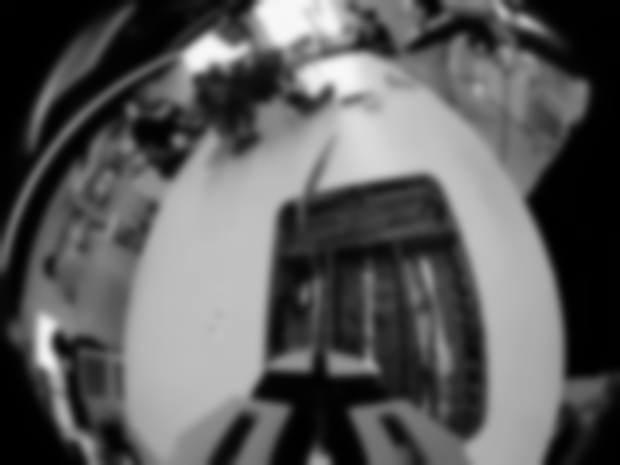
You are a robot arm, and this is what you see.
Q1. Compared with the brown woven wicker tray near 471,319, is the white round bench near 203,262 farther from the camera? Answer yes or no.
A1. yes

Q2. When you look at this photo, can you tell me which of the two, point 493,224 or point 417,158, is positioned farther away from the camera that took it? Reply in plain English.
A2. Out of point 493,224 and point 417,158, the one further from the camera is point 417,158.

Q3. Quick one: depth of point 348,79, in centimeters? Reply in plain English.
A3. Point 348,79 appears at a camera distance of 65.4 centimeters.

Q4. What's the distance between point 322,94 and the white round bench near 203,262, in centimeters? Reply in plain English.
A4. The direct distance between point 322,94 and the white round bench near 203,262 works out to 57.0 centimeters.

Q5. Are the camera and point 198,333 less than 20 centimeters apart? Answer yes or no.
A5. no

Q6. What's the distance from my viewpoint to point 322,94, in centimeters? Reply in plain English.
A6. By my estimate, point 322,94 is 48.5 centimeters from the camera.

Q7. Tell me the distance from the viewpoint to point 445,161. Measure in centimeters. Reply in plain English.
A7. The distance from the camera to point 445,161 is 31.6 centimeters.

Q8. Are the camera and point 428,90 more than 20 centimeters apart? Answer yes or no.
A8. yes

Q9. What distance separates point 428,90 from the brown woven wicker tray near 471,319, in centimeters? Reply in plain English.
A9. In the real scene, point 428,90 and the brown woven wicker tray near 471,319 are separated by 69.9 centimeters, point to point.

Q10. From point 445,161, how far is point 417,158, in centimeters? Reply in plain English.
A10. A straight line from point 445,161 to point 417,158 would be 5.8 centimeters long.

